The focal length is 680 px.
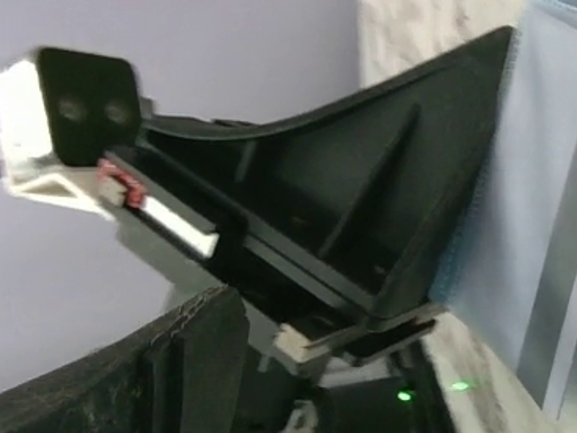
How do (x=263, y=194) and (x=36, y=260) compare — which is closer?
(x=263, y=194)

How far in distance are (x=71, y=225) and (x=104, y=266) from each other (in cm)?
5.2

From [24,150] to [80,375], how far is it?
160mm

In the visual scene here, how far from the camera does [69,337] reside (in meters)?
0.731

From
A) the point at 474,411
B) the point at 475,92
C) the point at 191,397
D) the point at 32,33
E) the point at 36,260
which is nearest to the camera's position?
the point at 191,397

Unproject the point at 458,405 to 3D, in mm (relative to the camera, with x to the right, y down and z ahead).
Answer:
(87, 97, 341)

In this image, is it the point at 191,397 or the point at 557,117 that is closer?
the point at 191,397

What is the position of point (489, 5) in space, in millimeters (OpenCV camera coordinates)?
(67, -71, 219)

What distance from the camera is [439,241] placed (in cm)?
17.7

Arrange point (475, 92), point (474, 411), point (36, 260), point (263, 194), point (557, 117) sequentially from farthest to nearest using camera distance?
point (36, 260), point (474, 411), point (263, 194), point (475, 92), point (557, 117)

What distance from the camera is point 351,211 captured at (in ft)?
0.604

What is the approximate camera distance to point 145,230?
0.206 metres

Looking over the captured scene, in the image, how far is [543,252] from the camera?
0.150m

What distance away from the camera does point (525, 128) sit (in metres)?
0.154

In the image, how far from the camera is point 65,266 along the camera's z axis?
2.238 ft

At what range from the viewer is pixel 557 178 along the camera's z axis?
5.67 inches

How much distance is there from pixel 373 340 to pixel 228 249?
48 mm

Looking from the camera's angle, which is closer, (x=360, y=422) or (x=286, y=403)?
(x=286, y=403)

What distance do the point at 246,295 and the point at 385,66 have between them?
0.266 metres

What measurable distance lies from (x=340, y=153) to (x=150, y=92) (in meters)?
0.421

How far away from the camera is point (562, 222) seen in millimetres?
143

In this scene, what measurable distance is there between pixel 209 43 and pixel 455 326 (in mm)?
340

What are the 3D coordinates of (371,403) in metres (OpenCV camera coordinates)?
(0.050, 0.110, 0.401)
